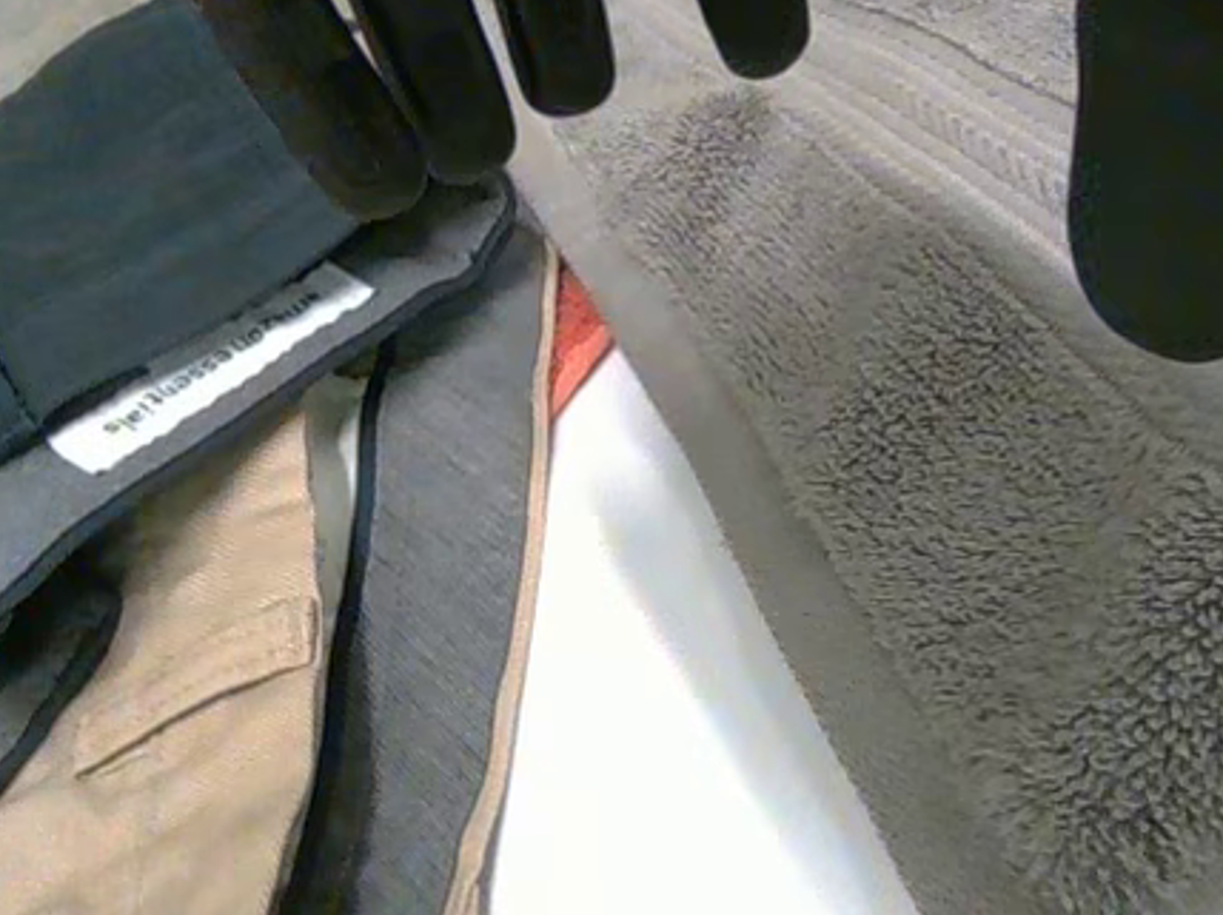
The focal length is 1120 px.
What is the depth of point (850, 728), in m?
0.164
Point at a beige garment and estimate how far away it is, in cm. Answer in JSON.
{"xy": [135, 850], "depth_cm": 19.5}
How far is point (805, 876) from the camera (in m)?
0.157
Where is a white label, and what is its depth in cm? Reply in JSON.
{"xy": [229, 357], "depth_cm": 24.3}
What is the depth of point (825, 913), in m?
0.152
